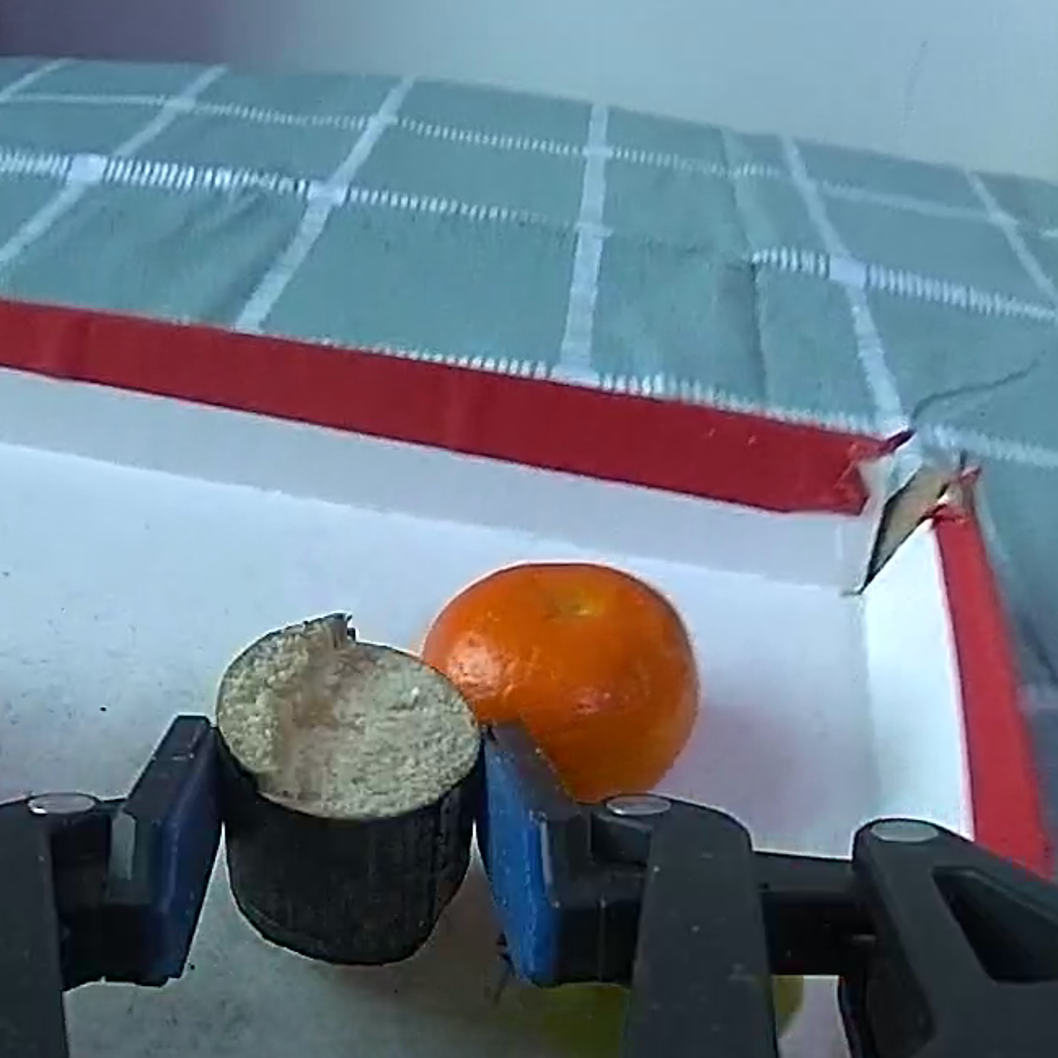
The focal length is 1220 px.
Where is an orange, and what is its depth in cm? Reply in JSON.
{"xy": [566, 678], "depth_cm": 17.4}
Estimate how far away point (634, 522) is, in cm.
24.1
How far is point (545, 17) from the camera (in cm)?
101.2
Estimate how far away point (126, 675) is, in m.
0.211
